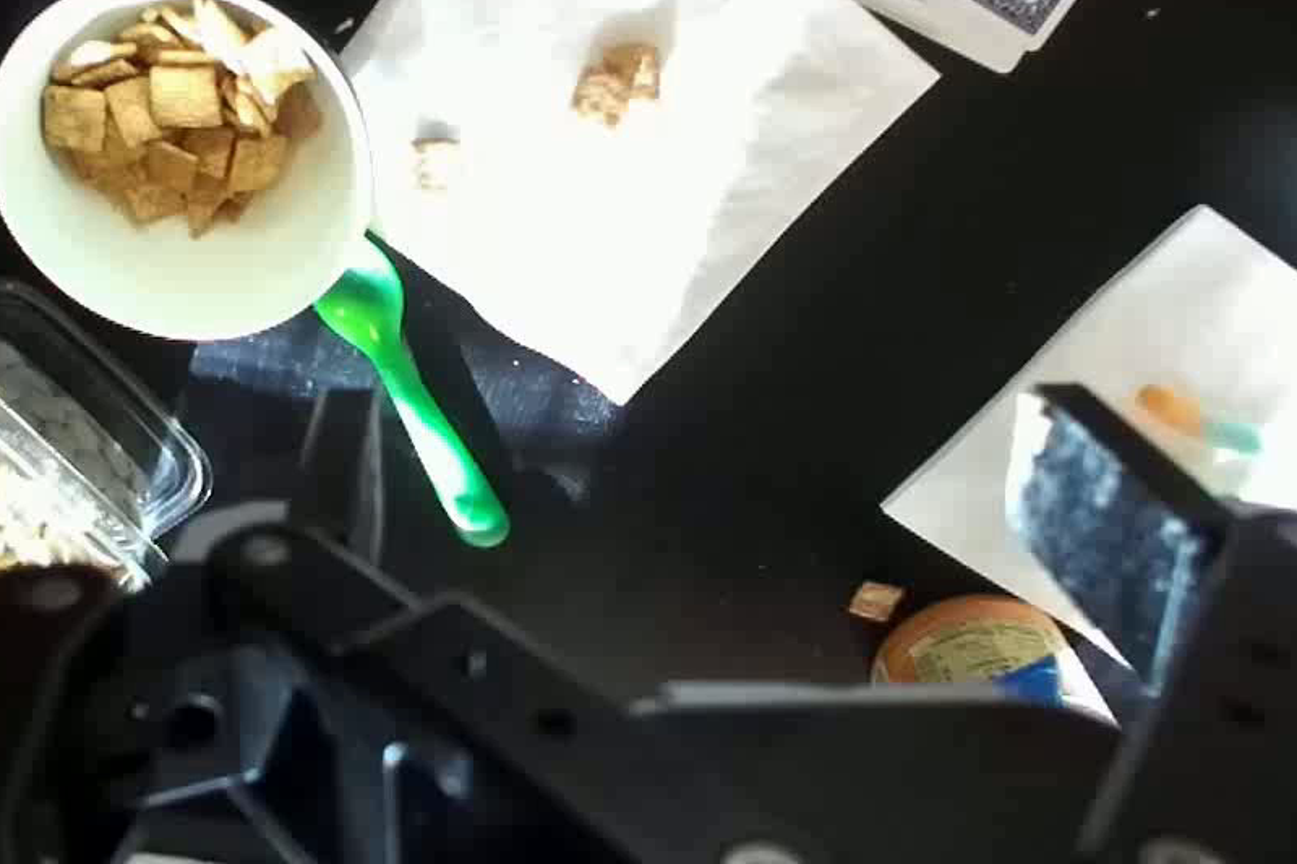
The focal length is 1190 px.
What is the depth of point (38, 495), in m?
0.43
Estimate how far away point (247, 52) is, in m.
0.36
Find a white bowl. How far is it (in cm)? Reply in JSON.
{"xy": [195, 290], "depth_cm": 38.8}
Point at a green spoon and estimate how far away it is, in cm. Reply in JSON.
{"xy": [362, 302], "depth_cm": 43.7}
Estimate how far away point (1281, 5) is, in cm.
39.3
